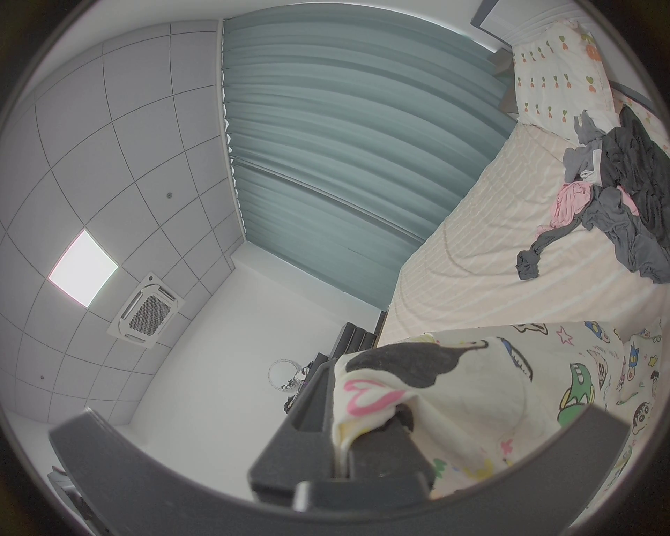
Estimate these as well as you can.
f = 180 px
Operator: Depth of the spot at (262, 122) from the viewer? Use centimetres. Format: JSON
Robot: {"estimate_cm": 145.2}
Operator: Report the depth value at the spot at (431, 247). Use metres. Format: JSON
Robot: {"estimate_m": 1.280}
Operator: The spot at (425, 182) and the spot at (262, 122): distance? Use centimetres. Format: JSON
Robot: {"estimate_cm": 168.4}
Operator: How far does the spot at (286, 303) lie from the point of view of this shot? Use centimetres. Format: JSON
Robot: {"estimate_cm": 317.3}
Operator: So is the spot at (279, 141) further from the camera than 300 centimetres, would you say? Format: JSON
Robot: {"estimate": false}
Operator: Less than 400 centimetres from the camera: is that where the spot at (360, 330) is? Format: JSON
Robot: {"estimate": true}
